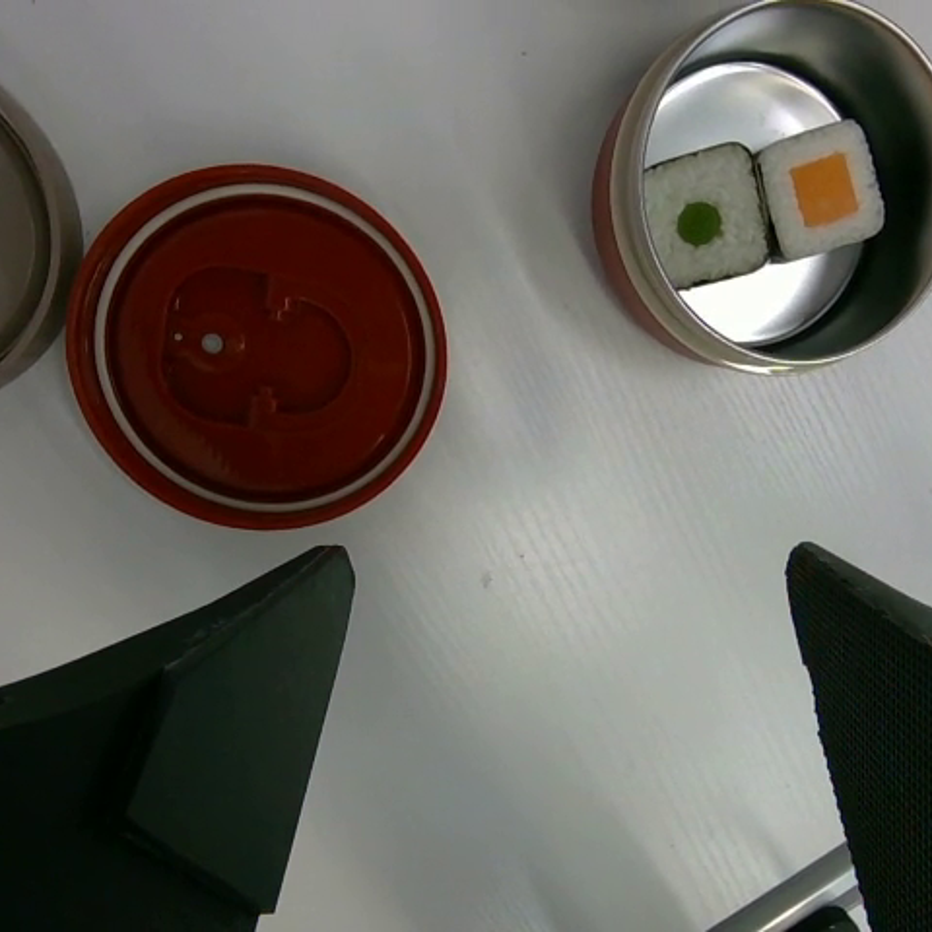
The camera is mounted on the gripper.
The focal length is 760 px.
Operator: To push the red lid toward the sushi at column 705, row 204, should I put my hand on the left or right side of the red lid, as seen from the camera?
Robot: left
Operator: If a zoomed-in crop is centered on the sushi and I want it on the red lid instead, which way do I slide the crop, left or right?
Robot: left
